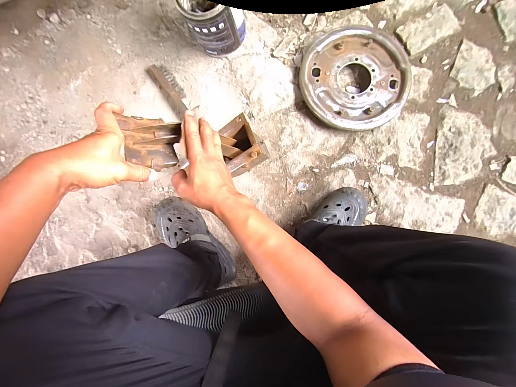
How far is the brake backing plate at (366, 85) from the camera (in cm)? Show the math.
Edge pixels: (298, 78), (412, 78)
Physical size ≈ 32.6 cm
Apparent size = 412 - 298 = 114 px
Focal length ≈ 220 px
Depth = focal length · physical size / apparent size = 220 · 32.6 / 114 = 62.9 cm
